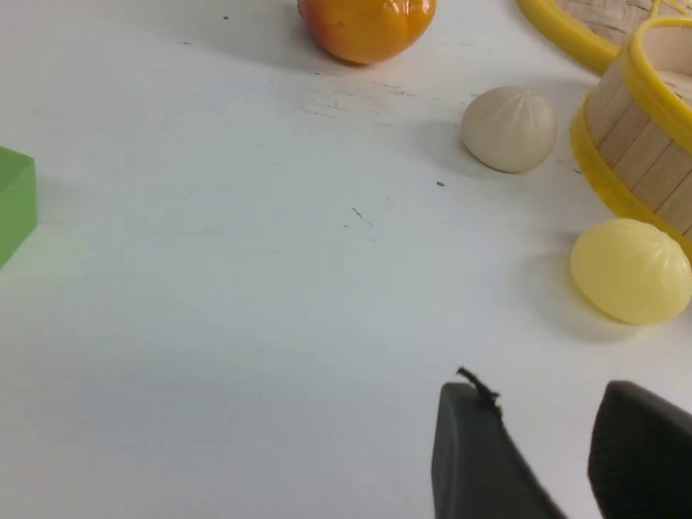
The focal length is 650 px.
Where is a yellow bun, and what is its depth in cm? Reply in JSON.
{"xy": [632, 271], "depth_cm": 28.6}
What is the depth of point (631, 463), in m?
0.10
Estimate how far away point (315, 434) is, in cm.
22.7
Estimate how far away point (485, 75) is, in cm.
45.2
